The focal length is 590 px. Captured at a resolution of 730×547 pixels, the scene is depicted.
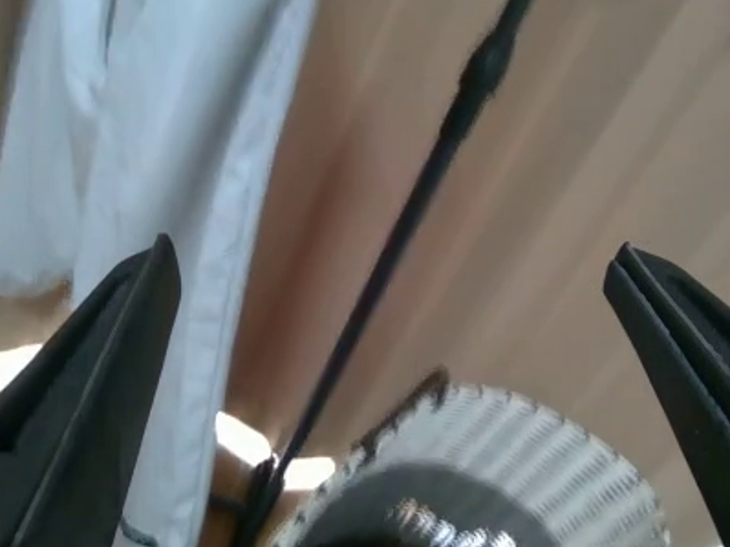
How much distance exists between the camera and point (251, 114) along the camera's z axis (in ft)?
1.435

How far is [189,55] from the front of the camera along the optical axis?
408 mm

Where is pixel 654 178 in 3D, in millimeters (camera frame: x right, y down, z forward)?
(350, -114, 722)

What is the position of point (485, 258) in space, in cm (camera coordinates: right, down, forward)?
(15.7, -1.8, 77.2)

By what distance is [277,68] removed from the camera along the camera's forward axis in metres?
0.431

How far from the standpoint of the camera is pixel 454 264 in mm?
775

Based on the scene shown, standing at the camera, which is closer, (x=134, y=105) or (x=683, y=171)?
(x=134, y=105)

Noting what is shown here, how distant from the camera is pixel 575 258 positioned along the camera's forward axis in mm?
773

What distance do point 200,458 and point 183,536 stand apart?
0.327ft

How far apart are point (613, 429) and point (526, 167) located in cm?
49.4

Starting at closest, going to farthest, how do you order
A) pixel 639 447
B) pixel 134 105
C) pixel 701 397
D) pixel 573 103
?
pixel 701 397 → pixel 134 105 → pixel 573 103 → pixel 639 447

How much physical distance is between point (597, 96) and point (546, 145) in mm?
75

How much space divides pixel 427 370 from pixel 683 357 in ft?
2.457

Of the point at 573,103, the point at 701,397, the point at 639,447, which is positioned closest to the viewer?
the point at 701,397

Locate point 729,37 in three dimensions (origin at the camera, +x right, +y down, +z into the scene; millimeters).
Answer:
(394, -255, 649)

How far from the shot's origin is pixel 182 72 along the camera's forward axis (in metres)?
0.413

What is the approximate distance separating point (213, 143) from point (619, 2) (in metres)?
0.461

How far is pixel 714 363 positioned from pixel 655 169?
667mm

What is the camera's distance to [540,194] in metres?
0.726

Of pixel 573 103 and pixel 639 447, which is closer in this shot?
pixel 573 103

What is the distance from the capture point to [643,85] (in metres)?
0.668

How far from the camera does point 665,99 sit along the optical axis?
67.7cm
